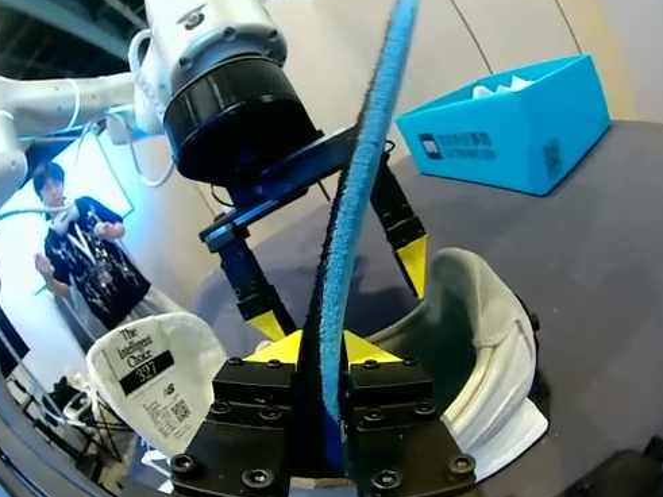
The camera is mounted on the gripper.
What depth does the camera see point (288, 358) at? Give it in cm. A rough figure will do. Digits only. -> 9
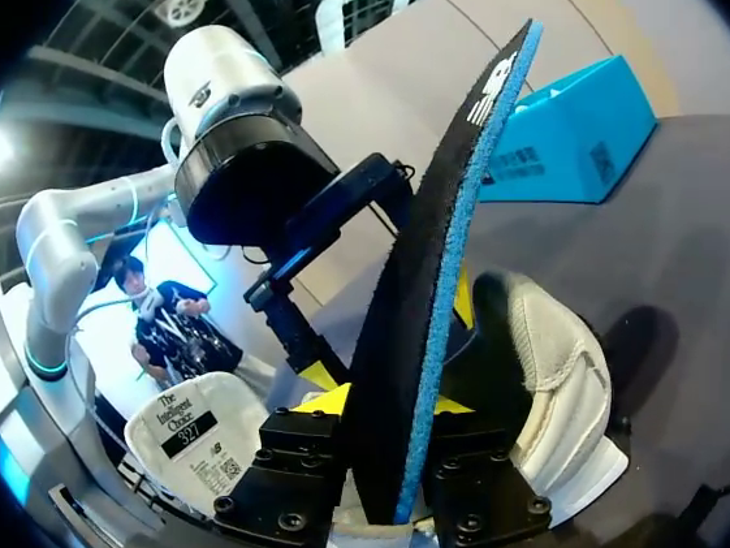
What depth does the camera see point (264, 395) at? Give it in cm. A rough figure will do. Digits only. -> 140
